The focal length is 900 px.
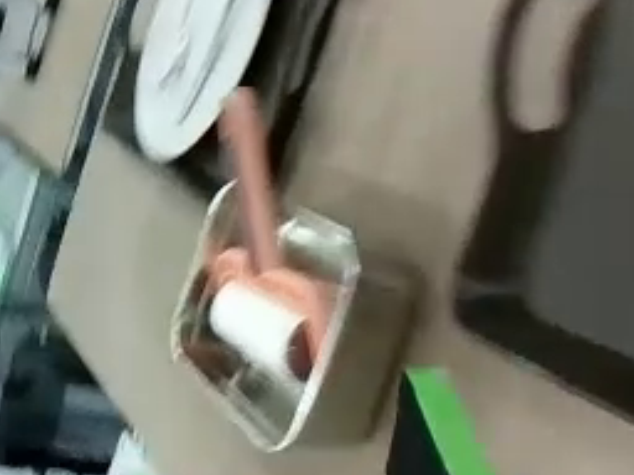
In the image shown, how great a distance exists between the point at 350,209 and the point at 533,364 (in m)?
0.193

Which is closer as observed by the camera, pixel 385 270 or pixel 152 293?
pixel 385 270

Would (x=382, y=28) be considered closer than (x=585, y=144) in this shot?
No

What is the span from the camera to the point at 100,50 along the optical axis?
1.852 m

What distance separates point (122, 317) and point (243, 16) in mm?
317

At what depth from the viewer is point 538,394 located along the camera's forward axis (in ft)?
1.345

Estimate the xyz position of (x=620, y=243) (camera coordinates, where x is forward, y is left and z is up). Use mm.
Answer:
(390, -136, -4)

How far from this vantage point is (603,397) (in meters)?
0.379

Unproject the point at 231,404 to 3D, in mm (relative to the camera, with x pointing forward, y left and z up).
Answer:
(538, 50, -101)

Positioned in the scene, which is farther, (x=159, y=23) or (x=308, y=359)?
(x=159, y=23)

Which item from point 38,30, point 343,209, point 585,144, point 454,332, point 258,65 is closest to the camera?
point 585,144

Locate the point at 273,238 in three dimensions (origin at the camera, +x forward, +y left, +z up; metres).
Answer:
(0.541, 0.026, -0.001)

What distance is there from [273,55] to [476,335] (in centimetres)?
33.0

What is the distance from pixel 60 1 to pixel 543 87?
2.060 metres

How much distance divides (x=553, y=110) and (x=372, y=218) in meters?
0.149

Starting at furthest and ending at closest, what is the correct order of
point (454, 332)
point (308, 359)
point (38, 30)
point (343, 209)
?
point (38, 30) > point (343, 209) > point (308, 359) > point (454, 332)

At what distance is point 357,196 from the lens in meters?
0.570

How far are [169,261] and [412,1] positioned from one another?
0.342m

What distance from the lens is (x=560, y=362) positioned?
0.404m

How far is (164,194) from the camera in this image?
0.841 meters

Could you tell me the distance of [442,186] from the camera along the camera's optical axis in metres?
0.505

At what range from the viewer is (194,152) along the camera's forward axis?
2.603 feet

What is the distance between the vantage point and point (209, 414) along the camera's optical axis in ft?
2.195
